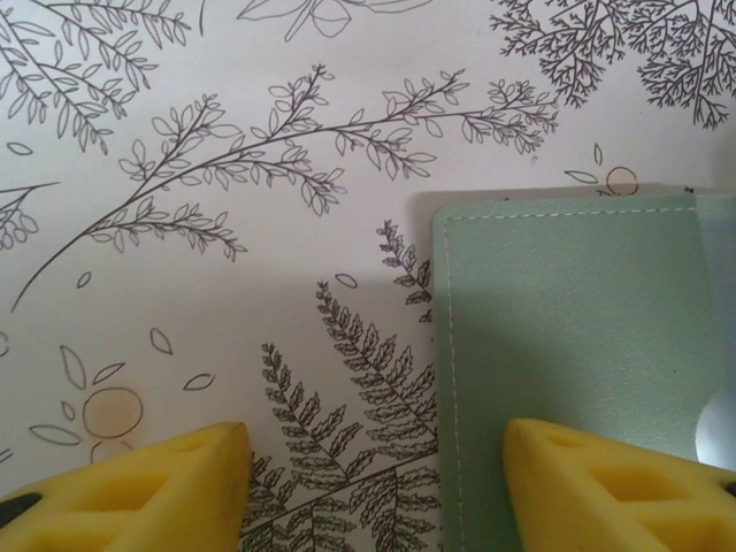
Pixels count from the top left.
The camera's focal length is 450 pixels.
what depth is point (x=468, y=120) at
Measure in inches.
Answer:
4.1
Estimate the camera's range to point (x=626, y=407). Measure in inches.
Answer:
3.8
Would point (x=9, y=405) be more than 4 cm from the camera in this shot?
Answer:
Yes
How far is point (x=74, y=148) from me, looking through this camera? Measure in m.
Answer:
0.101
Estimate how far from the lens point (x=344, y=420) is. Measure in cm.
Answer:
9.7
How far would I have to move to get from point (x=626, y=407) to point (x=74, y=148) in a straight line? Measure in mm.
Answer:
137
